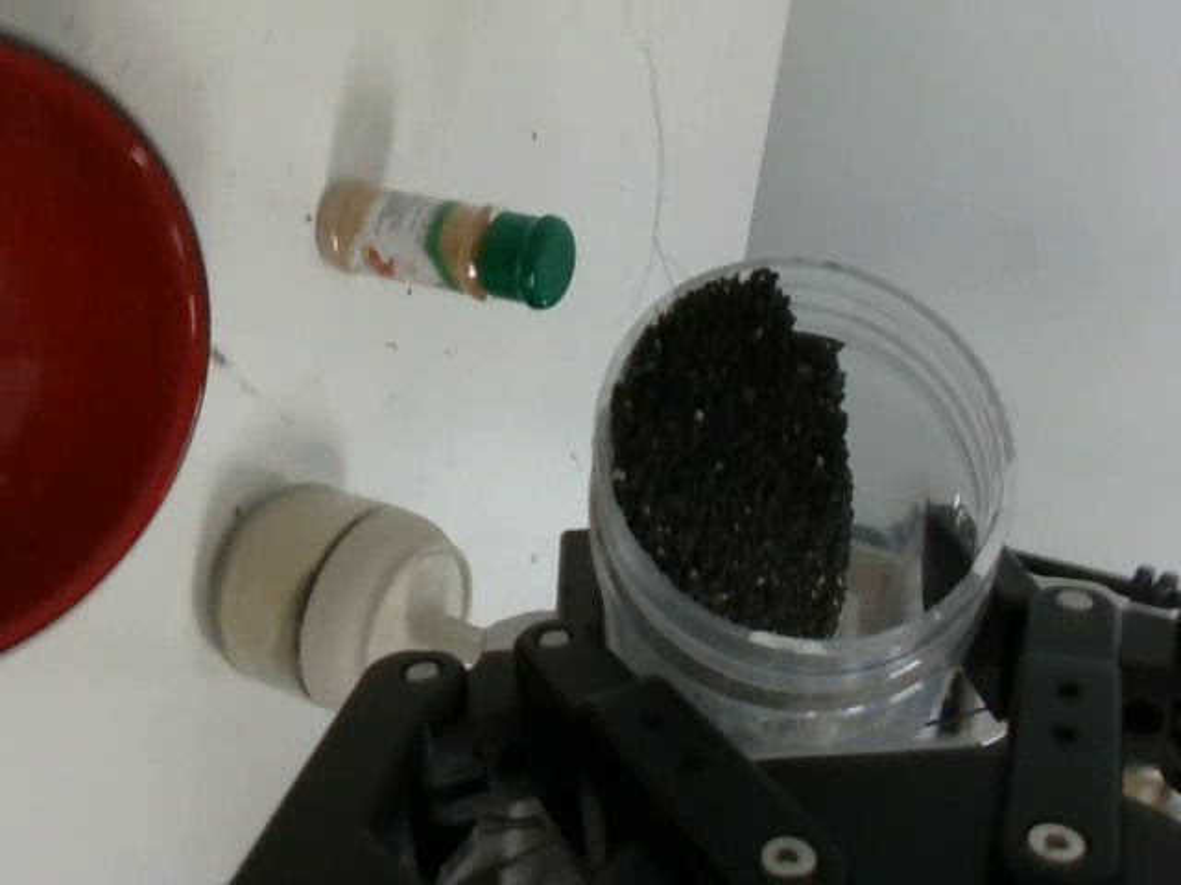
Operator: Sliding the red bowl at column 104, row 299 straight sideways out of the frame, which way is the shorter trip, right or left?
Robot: Left.
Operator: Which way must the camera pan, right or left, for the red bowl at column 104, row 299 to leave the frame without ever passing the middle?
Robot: Right.
